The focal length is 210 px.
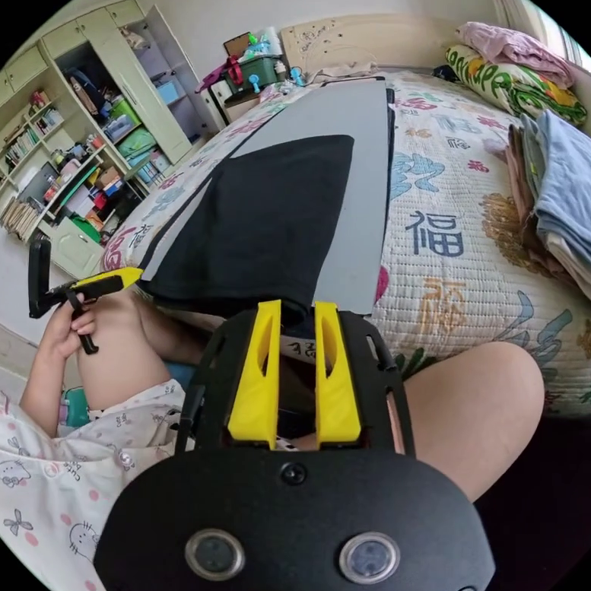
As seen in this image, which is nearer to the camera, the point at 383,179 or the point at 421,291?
the point at 421,291

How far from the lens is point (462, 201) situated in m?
0.304

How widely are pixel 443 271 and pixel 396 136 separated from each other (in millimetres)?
463

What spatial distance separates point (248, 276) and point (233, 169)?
0.347 metres

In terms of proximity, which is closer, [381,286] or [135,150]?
[381,286]

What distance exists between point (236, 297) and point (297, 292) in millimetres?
81

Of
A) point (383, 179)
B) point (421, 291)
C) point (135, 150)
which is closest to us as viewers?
point (421, 291)

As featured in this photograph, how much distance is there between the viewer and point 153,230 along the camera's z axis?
543 millimetres

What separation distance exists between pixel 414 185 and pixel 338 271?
26.4 centimetres

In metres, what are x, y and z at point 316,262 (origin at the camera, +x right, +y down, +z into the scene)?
(0.027, -0.044, 0.278)

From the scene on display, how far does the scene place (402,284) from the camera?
10.69 inches

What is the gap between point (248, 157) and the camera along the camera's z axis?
1.566 ft

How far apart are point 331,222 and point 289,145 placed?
29.7 centimetres

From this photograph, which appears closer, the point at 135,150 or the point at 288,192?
the point at 288,192

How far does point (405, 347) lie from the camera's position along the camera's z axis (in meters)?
0.275

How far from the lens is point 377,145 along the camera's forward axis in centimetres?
43.8

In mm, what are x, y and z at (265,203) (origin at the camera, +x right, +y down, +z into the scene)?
(-51, -161, 351)

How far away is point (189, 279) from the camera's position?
327 millimetres

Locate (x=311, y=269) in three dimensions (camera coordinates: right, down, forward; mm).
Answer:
(21, -33, 271)

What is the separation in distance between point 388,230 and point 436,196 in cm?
14.8

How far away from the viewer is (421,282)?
26.2 cm

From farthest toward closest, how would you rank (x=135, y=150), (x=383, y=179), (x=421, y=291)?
(x=135, y=150), (x=383, y=179), (x=421, y=291)

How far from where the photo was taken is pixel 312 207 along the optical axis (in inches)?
12.83
